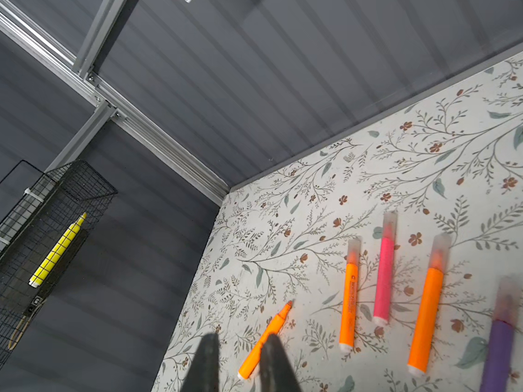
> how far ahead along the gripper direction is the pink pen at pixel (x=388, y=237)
~24.7 centimetres
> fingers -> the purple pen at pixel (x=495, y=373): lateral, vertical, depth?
right by 20.1 centimetres, down by 15.1 centimetres and forward by 8.7 centimetres
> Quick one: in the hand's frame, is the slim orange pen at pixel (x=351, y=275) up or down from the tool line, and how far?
down by 19.4 centimetres
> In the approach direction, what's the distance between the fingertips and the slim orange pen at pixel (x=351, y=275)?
~23.4 centimetres
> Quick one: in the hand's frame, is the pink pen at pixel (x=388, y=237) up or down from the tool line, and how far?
down by 14.9 centimetres
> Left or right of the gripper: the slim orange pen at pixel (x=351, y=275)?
right
